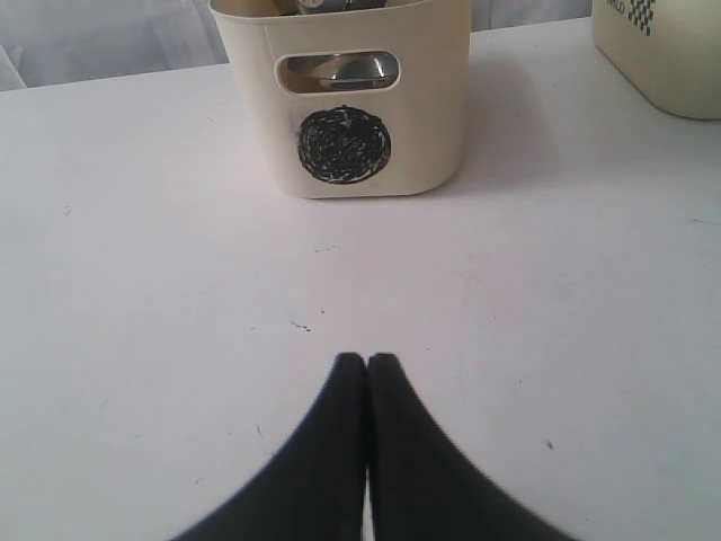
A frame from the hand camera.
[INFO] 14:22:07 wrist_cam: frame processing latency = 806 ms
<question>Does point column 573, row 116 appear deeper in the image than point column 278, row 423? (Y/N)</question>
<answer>Y.</answer>
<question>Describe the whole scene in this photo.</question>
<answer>Two cream-coloured bins stand toward the back of a pale, scuffed tabletop, and both are cut off by the photo's edges. The one nearer the middle has a cut-out handle, a scribbled black circle on its front and some items inside. A dark gripper reaches in from the bottom edge.</answer>
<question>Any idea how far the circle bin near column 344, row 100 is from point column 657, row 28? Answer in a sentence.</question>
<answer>I get 27.9 centimetres.</answer>
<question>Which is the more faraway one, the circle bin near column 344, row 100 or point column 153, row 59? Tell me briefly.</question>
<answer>Point column 153, row 59, I'd say.</answer>
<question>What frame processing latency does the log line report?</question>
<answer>The log line reports a frame processing latency of 806 ms.</answer>
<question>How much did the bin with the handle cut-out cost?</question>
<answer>Can't tell from the photo</answer>
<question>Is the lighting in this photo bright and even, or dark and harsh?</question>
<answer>Bright and fairly even</answer>
